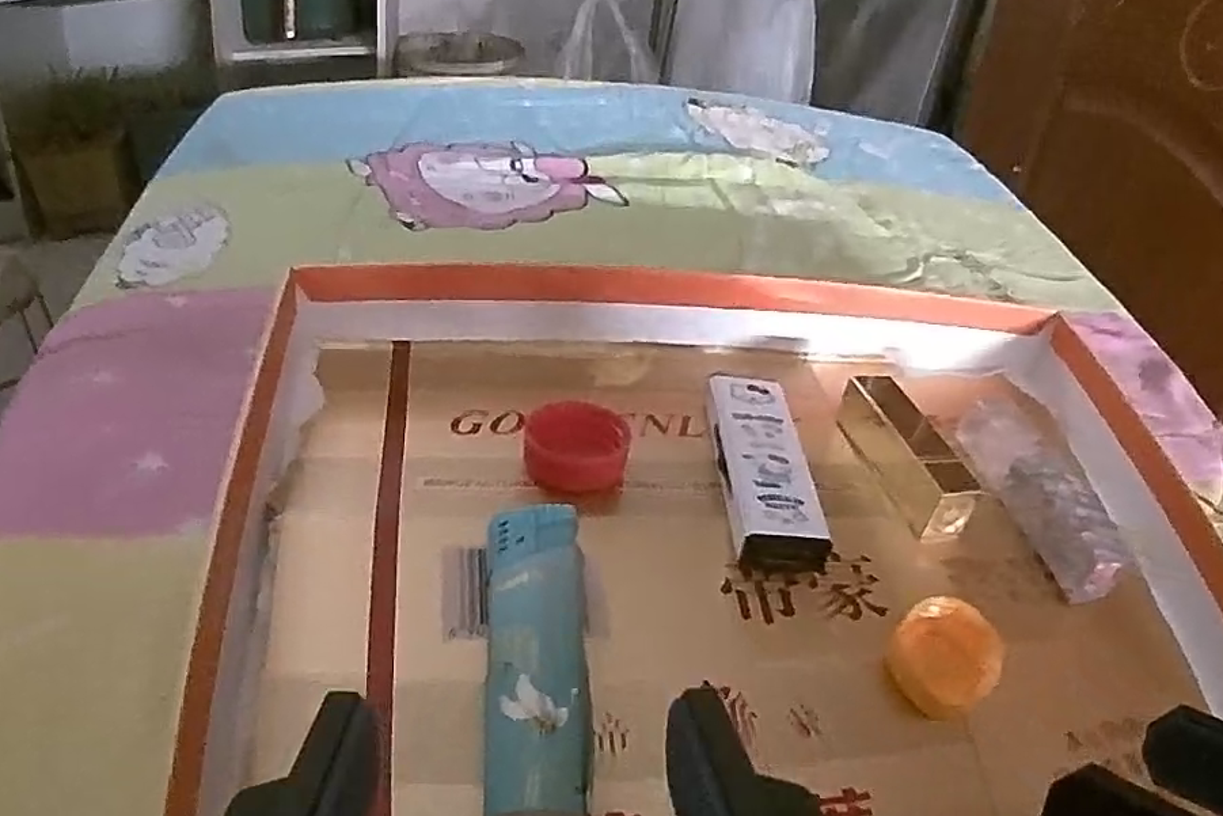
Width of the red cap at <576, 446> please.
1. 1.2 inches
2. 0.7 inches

1

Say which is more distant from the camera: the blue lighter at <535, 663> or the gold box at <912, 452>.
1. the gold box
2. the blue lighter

1

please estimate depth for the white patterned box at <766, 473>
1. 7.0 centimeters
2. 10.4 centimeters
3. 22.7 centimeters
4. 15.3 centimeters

3

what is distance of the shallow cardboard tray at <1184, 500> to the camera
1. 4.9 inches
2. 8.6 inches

2

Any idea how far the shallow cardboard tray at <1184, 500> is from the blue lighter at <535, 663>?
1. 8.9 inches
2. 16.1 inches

1

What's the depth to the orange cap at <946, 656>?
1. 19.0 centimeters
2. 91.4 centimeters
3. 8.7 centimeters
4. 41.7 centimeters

1

